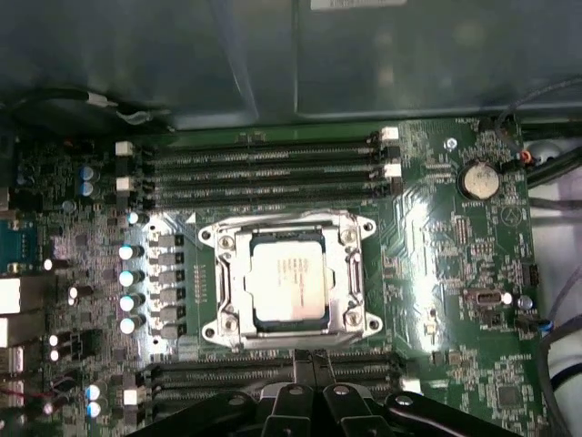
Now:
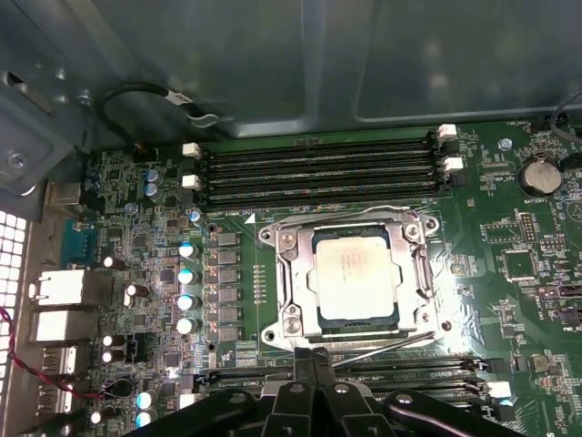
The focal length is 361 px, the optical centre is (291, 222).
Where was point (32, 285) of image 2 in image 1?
out of view
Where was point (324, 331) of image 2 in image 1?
[259, 330]
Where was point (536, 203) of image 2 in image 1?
[473, 207]
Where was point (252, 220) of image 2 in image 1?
[192, 220]
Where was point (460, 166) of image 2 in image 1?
[398, 173]
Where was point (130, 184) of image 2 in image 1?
[67, 179]
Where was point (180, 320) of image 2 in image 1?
[123, 320]
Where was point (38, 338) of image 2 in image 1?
out of view
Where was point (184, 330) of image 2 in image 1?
[126, 330]
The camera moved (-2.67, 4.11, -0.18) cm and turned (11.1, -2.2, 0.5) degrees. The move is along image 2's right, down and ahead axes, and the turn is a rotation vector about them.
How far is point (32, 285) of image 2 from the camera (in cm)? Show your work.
In image 1: out of view, so can't triangulate
Depth by eye ≈ 17.6 cm
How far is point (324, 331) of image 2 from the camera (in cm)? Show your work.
In image 1: (259, 330)
Lens distortion: small
With the camera's turn undone = (259, 330) rotated by (-11.1, 2.2, -0.5) degrees = (272, 412)
Shift in y = 412 − 331 = 81 px
Pixels from centre = 412 − 222 = 190 px
Depth = (focal length × move down − pixels from centre × move ahead) / shift = (361 × 4.11 − 190 × (-0.18)) / 81 = (1483.71 − (-34.2)) / 81 = 1517.91 / 81 = 18.7 cm
